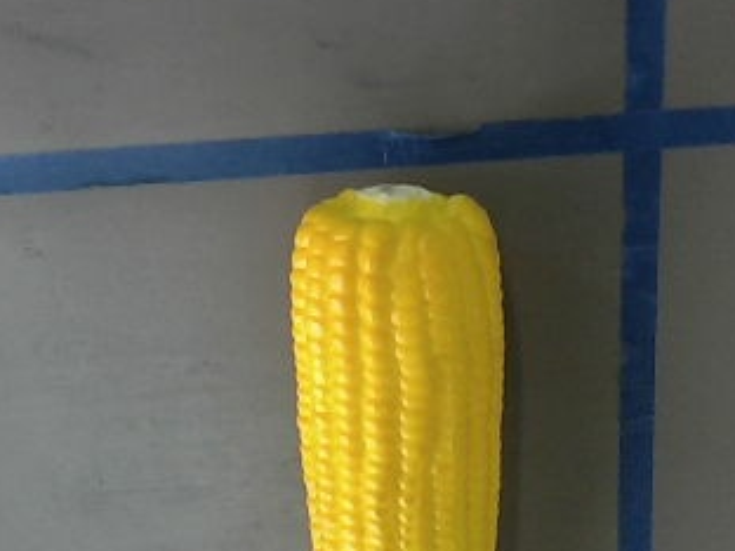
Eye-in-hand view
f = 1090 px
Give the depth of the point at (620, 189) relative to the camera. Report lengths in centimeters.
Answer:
28.4 cm
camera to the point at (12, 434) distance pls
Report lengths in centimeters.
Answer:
29.7 cm
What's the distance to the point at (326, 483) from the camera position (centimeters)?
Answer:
26.2 cm
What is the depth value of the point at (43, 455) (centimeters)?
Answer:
29.9 cm
